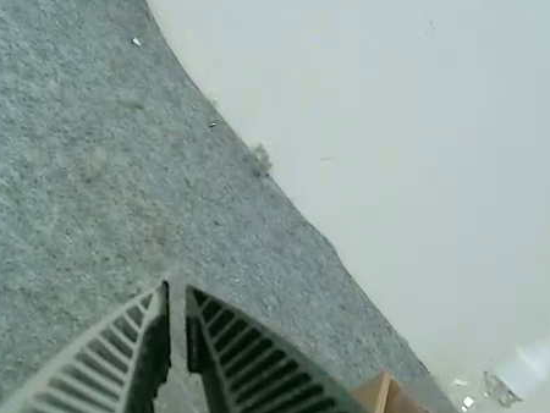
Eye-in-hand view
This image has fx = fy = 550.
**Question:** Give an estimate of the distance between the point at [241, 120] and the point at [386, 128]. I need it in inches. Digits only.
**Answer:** 5.7

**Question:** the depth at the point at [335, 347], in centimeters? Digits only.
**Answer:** 38.1

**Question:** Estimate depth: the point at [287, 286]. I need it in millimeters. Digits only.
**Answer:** 377

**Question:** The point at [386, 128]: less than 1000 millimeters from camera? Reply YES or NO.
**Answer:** YES

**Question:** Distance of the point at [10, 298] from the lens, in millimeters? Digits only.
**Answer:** 208

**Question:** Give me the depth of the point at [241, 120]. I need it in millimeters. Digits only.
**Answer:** 546

